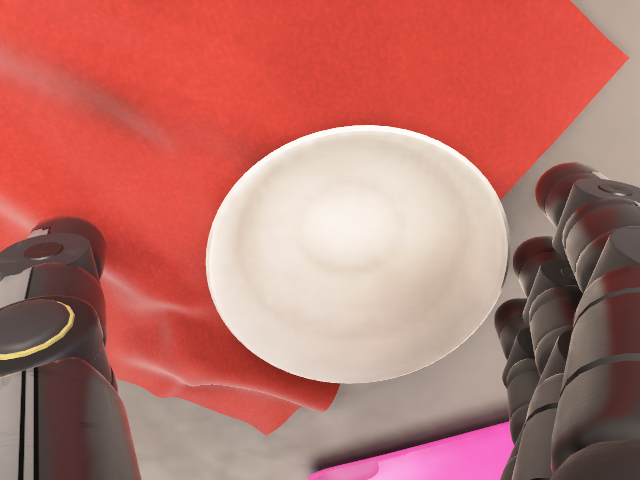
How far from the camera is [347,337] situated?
197 millimetres

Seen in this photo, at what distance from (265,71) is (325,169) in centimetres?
4.6

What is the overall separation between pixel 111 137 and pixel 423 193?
0.139 m

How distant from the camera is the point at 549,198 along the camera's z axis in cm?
13.6

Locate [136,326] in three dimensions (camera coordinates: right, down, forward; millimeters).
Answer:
(-103, 49, 226)

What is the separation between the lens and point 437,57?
163 millimetres

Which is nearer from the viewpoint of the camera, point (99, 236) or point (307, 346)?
point (99, 236)

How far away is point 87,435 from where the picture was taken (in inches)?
2.86

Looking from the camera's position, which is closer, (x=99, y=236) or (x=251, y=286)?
(x=99, y=236)

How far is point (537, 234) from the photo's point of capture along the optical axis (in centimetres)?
20.4

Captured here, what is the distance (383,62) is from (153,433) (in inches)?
10.58

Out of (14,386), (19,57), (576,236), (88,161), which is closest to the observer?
(14,386)

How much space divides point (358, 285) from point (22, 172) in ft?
0.528

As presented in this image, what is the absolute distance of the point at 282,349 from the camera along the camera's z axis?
0.181 m

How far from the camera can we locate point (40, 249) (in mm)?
126

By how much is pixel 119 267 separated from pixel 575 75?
22.1cm

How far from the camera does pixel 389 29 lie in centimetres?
15.7

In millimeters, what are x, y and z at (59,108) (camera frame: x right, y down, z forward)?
(-109, -55, 169)

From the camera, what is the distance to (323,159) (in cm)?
16.8

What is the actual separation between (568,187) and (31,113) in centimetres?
20.9

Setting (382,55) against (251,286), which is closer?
(382,55)

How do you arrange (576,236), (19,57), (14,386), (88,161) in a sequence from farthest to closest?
1. (88,161)
2. (19,57)
3. (576,236)
4. (14,386)

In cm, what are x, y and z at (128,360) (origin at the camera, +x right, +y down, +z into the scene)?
(-11.1, 7.0, 23.4)
